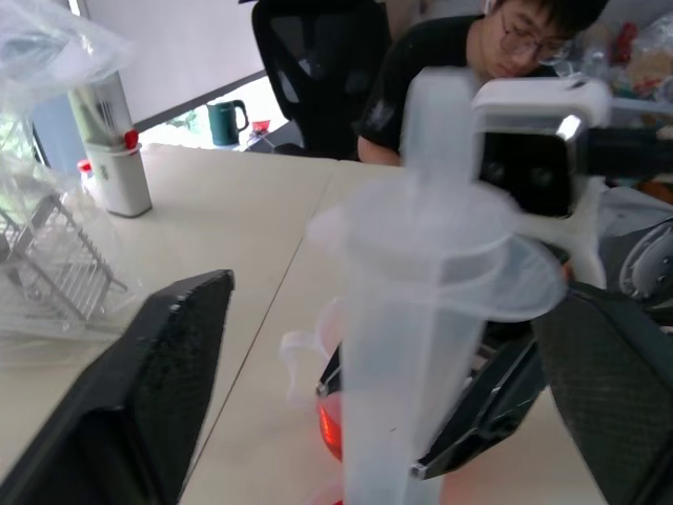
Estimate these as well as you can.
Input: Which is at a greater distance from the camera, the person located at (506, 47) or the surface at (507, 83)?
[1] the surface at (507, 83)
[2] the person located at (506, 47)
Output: [2]
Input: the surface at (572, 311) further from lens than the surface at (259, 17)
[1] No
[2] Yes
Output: [1]
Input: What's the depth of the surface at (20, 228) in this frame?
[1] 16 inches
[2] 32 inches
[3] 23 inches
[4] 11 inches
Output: [4]
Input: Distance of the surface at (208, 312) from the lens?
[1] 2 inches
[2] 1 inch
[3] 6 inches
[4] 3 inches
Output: [4]
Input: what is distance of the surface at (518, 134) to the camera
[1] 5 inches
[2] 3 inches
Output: [1]
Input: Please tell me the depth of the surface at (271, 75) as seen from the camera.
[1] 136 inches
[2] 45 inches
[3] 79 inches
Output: [2]
